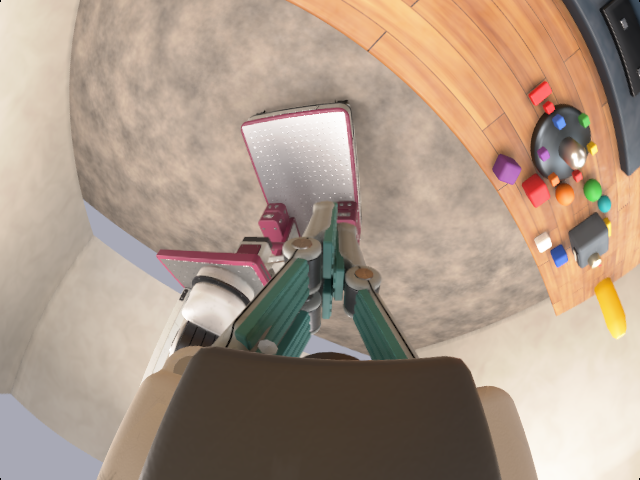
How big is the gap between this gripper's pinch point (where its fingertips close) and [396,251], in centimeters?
178.9

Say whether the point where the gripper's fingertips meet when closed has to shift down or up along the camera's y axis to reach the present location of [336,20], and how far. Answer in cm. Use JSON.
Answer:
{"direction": "up", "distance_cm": 39.4}

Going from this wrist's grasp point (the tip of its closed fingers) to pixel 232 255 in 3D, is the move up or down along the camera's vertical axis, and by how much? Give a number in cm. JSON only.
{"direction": "down", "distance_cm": 3.0}

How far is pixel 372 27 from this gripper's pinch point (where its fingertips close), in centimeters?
42.2

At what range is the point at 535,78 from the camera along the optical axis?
262 mm

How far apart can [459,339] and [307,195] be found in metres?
2.982

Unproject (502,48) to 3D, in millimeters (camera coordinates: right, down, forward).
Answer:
(340, -357, 251)

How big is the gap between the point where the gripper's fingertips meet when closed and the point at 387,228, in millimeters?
1608

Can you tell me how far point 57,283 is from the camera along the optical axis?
2.049m

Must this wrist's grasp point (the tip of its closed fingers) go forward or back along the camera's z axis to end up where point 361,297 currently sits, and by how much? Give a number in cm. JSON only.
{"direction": "back", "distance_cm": 4.7}

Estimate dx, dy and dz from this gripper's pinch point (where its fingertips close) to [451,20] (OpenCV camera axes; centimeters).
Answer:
(22.3, -39.1, 11.7)

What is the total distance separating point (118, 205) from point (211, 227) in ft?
4.532

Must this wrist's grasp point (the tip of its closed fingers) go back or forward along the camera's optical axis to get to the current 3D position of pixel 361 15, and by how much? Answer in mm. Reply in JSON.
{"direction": "forward", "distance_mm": 153}

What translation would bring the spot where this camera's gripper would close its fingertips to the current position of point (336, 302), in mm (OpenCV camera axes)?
(172, 678, 2431)

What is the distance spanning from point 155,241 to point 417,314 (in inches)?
125.94

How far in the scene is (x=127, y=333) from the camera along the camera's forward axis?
2.591 m

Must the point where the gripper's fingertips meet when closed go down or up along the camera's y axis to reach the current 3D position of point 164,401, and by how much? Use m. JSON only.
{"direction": "down", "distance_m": 0.025}

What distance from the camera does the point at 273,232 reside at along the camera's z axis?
131.5 cm

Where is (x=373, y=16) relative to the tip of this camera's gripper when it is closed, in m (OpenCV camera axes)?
(0.085, -0.394, 0.150)

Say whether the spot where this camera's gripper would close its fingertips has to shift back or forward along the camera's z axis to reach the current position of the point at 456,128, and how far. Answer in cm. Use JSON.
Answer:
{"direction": "forward", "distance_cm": 27.0}
